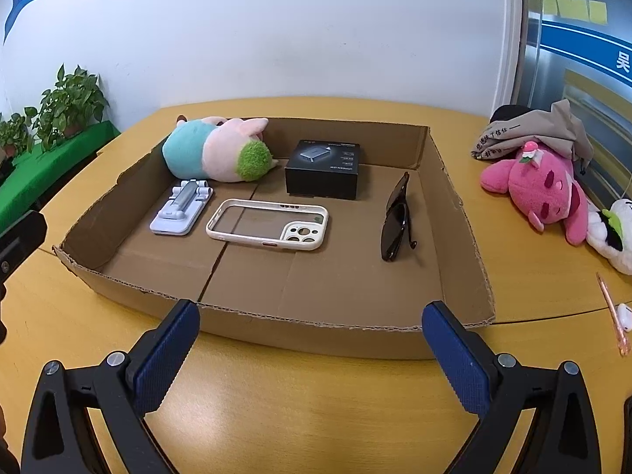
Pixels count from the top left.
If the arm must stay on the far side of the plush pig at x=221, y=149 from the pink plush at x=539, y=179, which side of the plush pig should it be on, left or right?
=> Left.
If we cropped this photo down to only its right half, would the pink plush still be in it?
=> Yes.
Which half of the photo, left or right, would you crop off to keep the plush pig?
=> Right.
